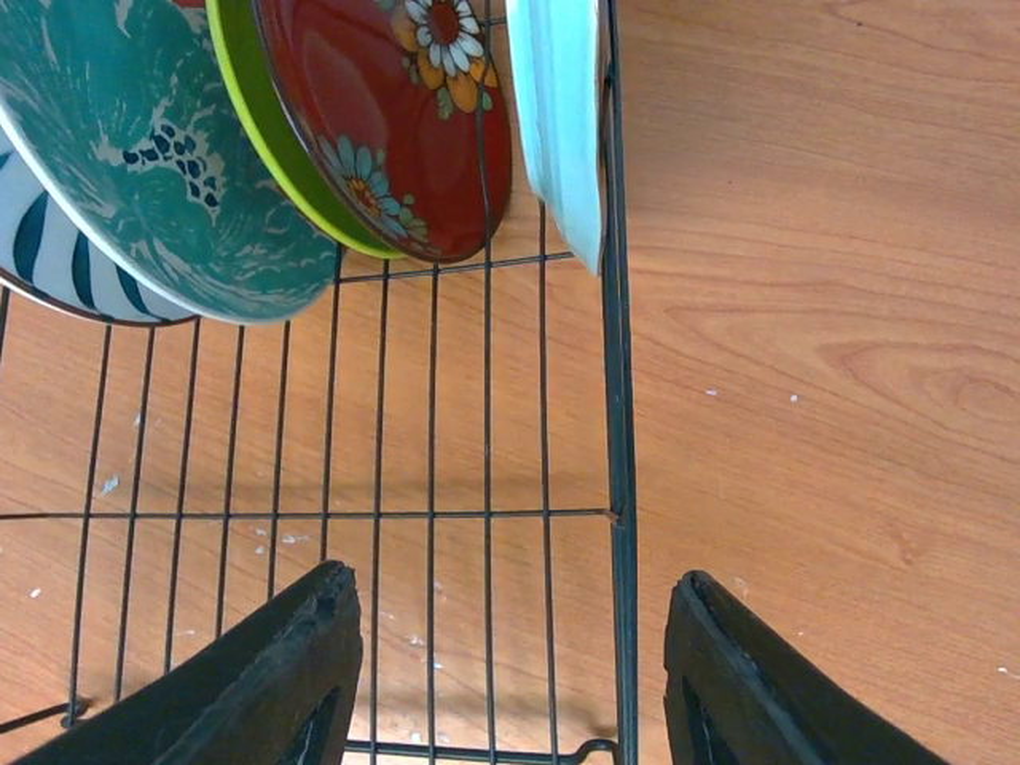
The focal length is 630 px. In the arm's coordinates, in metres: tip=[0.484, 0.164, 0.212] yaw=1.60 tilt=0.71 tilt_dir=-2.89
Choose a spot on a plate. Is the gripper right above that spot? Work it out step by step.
Plate: pixel (118, 115)
Going straight down, the gripper lands at: (603, 538)
Offset right in the image ≈ -0.149 m
Offset up in the image ≈ 0.145 m
Image right, in the arm's axes = (cos(yaw), sin(yaw)) = (cos(1.60), sin(1.60)) = (-0.029, 1.000)
Image up, in the arm's axes = (-sin(yaw), cos(yaw)) = (-1.000, -0.029)
Move = offset right × image right + offset up × image up = -0.149 × (-0.029, 1.000) + 0.145 × (-1.000, -0.029) = (-0.141, -0.153) m
Goal = tip + move = (0.484, 0.164) + (-0.141, -0.153) = (0.343, 0.011) m
Distance to move = √((-0.141)² + (-0.153)²) = 0.208 m
Lined up (within 0.02 m)? 0.208 ≥ 0.02, so no
